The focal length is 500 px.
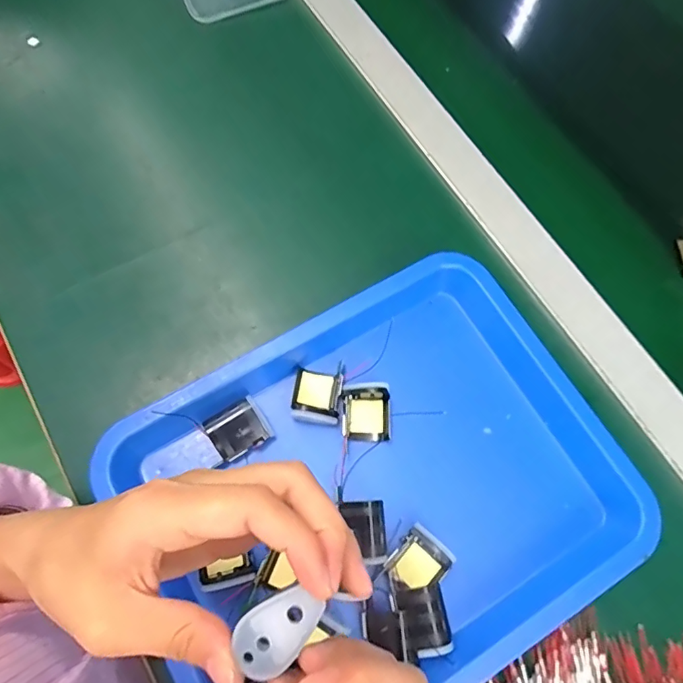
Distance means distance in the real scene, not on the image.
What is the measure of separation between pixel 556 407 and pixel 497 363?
2.24 inches

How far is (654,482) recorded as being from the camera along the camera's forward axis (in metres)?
0.39

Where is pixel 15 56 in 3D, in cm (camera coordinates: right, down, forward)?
(-33.2, -29.0, 50.7)

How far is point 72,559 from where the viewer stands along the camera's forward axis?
18.4 centimetres

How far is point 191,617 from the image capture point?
179mm

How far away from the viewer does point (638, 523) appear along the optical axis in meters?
0.34

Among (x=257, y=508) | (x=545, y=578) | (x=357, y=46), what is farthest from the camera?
(x=357, y=46)

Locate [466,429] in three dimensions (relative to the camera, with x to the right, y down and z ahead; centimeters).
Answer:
(9.8, 6.9, 38.9)

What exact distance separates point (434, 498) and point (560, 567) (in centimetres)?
9.7

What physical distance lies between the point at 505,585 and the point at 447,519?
58mm

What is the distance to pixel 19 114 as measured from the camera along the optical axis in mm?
589

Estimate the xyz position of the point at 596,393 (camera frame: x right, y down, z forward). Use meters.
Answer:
(0.206, 0.042, 0.401)

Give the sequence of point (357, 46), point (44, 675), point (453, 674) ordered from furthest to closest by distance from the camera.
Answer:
point (357, 46) > point (453, 674) > point (44, 675)

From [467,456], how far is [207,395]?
0.20 metres

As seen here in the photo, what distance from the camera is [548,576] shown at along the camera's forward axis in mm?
351

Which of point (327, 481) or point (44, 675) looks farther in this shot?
point (327, 481)

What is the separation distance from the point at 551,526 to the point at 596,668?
9.1 cm

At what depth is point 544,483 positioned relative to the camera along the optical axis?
37.7 centimetres

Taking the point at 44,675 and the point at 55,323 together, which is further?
the point at 55,323

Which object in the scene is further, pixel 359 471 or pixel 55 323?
pixel 55 323

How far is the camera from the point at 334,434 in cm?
38.4

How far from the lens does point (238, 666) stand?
0.17 meters

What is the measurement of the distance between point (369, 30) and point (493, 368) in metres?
0.36
